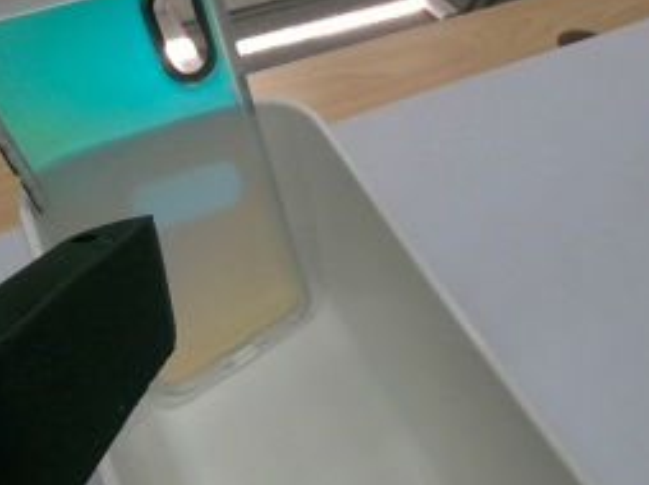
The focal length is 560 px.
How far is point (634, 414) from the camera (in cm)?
24.4
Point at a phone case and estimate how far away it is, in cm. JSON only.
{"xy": [121, 123], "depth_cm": 17.1}
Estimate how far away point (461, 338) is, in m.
0.157
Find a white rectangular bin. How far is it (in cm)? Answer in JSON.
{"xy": [358, 468], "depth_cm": 21.7}
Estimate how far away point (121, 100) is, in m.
0.166
